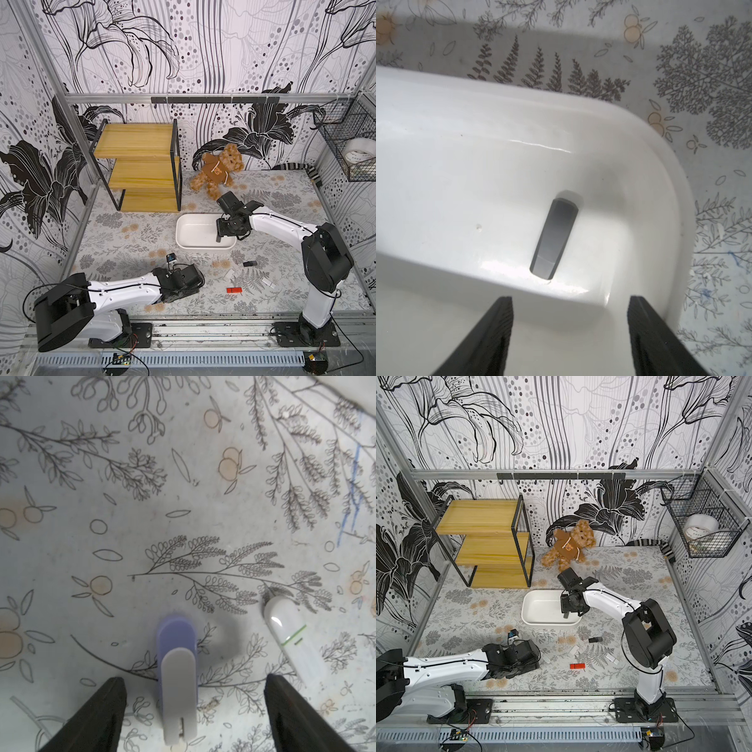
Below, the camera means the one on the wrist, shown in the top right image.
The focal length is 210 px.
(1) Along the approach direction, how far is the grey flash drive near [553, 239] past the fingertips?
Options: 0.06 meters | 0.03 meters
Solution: 0.06 meters
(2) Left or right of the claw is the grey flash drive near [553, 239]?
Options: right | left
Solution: left
